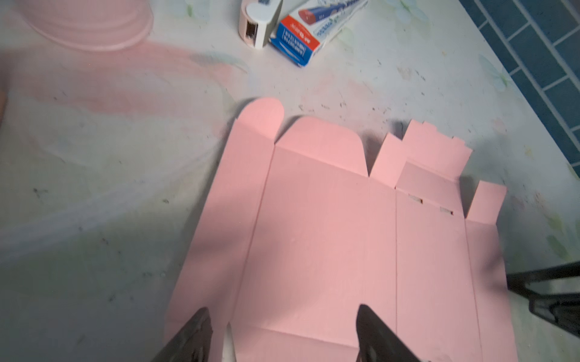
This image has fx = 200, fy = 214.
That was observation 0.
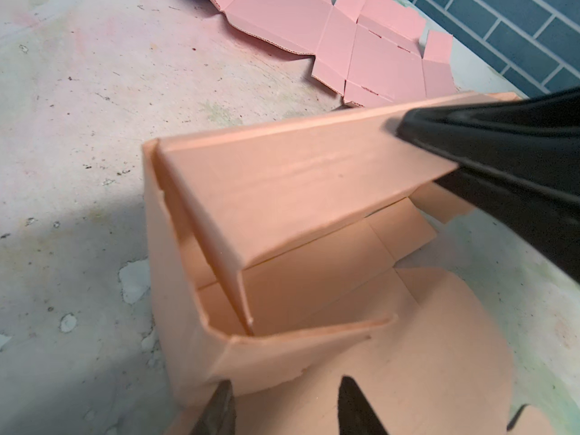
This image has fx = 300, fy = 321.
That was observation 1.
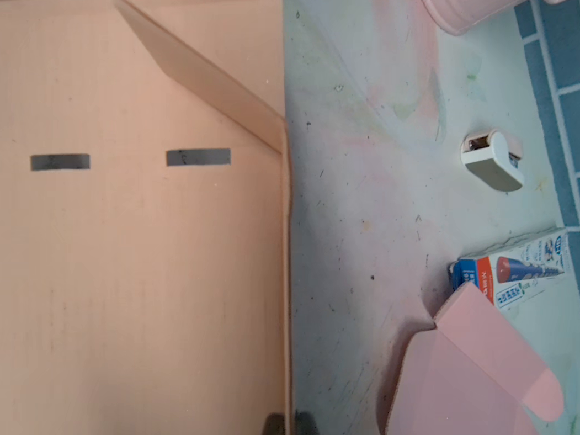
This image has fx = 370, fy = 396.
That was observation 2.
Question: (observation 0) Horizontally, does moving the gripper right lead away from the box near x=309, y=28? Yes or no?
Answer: no

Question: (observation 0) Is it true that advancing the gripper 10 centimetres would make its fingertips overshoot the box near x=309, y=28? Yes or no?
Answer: no

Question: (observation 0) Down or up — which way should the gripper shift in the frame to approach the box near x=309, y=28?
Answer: up

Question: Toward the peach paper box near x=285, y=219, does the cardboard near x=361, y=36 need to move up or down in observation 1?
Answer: down

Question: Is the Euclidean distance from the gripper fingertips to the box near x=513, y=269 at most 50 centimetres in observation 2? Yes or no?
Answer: yes

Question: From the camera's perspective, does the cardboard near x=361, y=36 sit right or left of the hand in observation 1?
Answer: right

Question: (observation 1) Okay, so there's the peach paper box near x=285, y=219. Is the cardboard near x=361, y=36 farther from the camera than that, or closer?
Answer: farther

